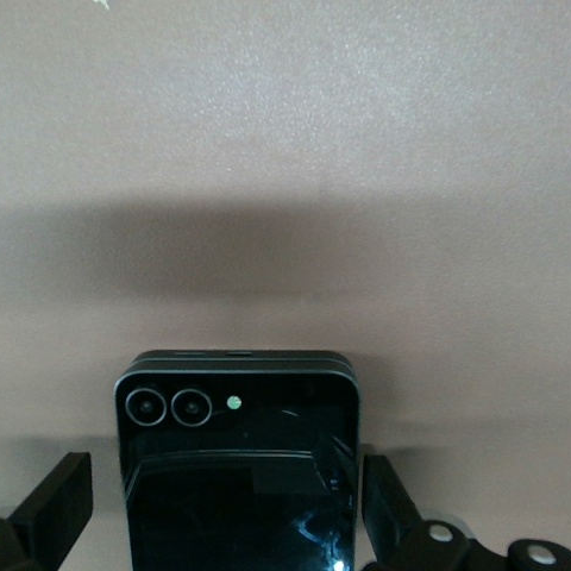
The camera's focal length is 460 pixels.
Per the wrist feed, pointing the jaws at the dark square phone needs a move up.
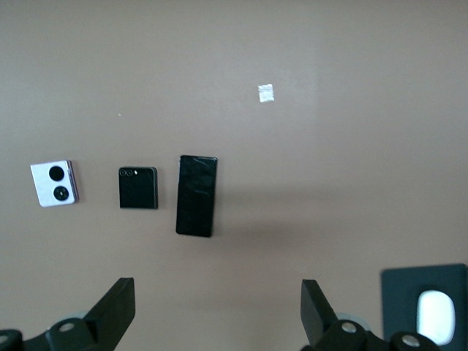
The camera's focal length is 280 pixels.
Per the wrist feed, pointing the jaws at the long black phone at 197,173 needs a move up.
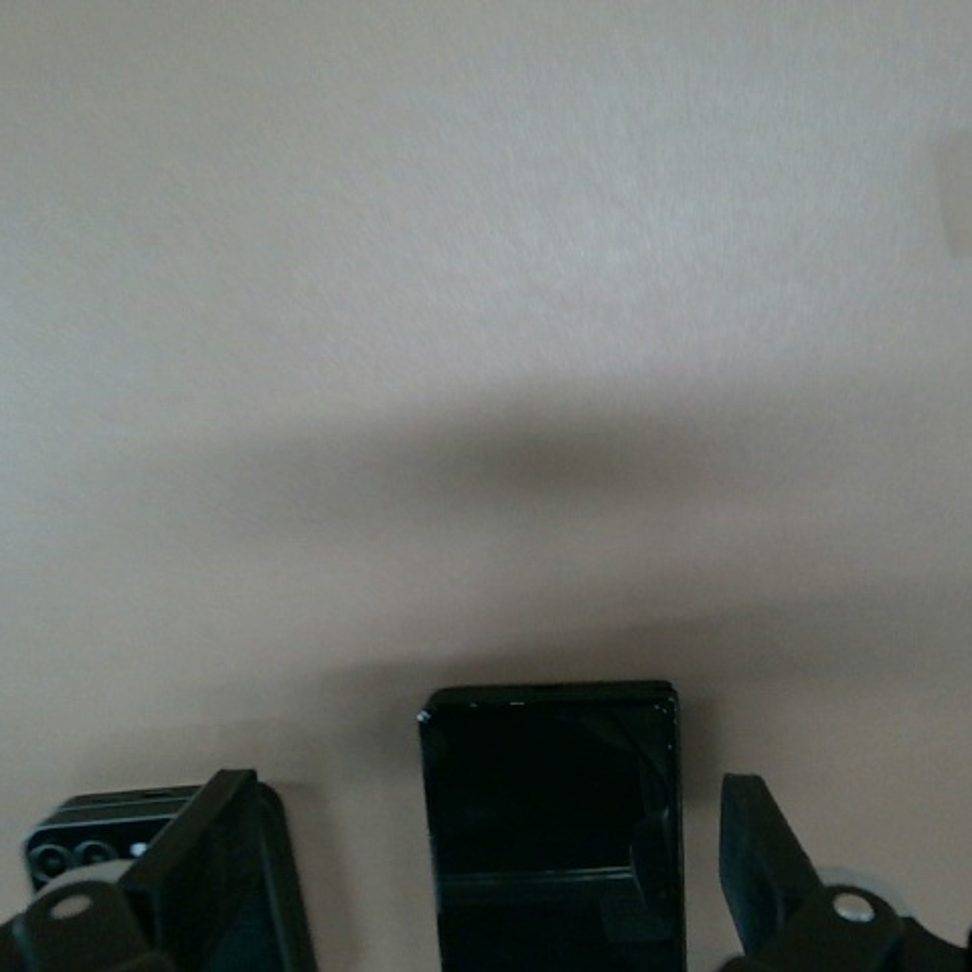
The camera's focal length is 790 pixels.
Per the wrist feed, pointing the jaws at the long black phone at 555,811 needs a move down.
